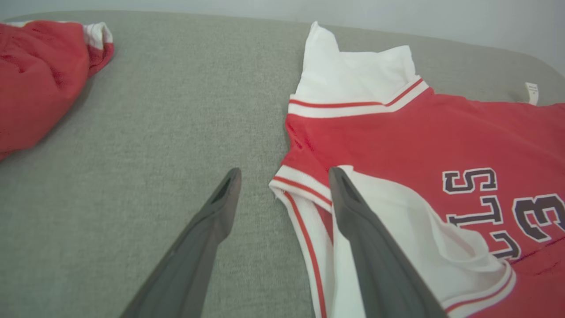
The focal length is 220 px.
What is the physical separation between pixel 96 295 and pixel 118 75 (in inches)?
7.39

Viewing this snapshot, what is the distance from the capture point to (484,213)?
0.185 m

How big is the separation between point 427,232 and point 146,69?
0.290 meters

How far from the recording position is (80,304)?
0.120 m

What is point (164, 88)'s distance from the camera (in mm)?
198

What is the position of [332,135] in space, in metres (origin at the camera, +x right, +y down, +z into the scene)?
(0.046, -0.030, 0.195)

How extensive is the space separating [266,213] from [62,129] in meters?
0.179

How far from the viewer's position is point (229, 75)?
0.217 m

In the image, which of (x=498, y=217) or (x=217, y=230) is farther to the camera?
(x=498, y=217)

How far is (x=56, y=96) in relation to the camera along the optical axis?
0.501 feet

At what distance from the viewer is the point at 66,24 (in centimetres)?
18.2

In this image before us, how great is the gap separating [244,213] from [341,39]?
0.904ft

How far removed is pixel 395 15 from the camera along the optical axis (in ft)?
1.551

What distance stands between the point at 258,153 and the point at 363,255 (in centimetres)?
12.5

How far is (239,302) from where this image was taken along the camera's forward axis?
13.3cm

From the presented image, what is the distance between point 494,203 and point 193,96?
0.981 feet

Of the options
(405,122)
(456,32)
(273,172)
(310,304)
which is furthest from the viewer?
(456,32)

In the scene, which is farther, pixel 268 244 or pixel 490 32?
pixel 490 32

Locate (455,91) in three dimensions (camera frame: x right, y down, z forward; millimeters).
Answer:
(226, -100, 270)

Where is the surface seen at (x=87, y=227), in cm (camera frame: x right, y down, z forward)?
(-13.0, 3.9, 13.7)

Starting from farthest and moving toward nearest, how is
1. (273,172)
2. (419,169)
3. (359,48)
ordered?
(359,48), (419,169), (273,172)

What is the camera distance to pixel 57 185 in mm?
145
